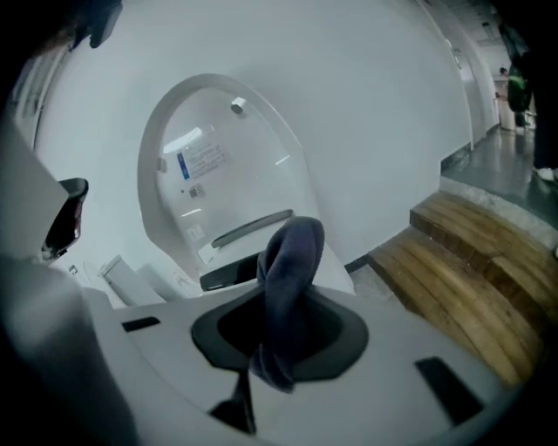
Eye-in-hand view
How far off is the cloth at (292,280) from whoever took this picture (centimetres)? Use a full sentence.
The cloth at (292,280) lies at roughly 9cm from the camera.

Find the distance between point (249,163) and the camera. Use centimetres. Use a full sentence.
The z-distance from the camera to point (249,163) is 29cm.

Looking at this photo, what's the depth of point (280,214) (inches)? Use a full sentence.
Looking through the camera, point (280,214) is about 13in away.

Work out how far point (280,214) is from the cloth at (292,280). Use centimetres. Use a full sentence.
The real-world distance between point (280,214) and the cloth at (292,280) is approximately 25cm.

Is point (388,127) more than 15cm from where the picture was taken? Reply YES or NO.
YES.

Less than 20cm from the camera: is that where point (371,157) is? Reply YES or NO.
NO.

